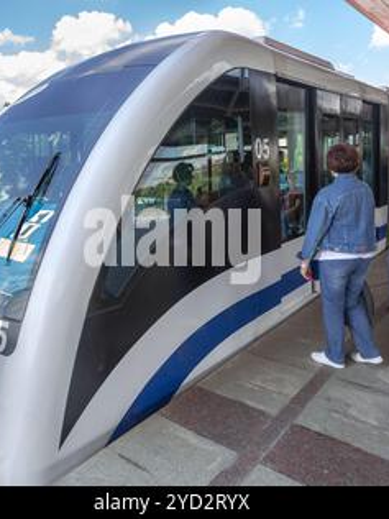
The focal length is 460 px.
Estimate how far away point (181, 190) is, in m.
2.84
